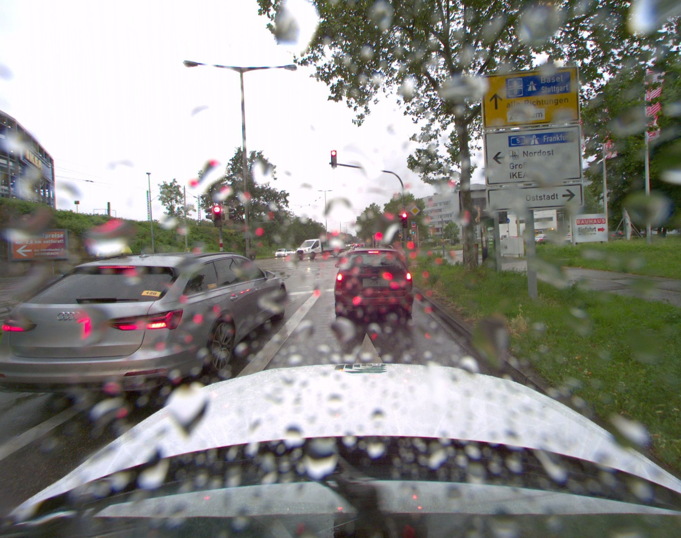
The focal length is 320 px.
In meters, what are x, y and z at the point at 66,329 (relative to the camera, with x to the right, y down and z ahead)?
(-2.41, 0.51, 2.98)

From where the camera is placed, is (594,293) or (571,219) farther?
(571,219)

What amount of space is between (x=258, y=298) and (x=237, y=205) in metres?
57.6

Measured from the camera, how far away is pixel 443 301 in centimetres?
747

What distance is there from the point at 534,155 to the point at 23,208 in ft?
135

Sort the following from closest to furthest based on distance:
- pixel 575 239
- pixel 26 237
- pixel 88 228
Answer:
1. pixel 575 239
2. pixel 26 237
3. pixel 88 228

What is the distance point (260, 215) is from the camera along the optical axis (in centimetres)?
6093

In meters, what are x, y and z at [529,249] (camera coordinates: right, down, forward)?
(13.61, -1.37, 21.88)

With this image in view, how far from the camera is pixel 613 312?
16.6 feet

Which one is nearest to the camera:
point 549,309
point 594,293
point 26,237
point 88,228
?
point 549,309

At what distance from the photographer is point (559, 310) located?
18.1ft

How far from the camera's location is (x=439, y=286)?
9268mm

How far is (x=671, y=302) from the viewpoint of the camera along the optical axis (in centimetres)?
563

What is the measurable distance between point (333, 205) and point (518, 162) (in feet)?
13.3

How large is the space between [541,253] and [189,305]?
2188 centimetres

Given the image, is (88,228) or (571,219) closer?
(571,219)

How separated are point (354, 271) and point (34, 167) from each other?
98211 millimetres

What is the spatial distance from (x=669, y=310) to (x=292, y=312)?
262 inches

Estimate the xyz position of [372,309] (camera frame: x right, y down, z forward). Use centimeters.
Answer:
(64, 77, 618)

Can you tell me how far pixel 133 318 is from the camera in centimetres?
312

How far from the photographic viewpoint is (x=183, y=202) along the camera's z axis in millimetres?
41410

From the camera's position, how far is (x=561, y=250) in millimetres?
18226

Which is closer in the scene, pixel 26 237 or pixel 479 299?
pixel 479 299
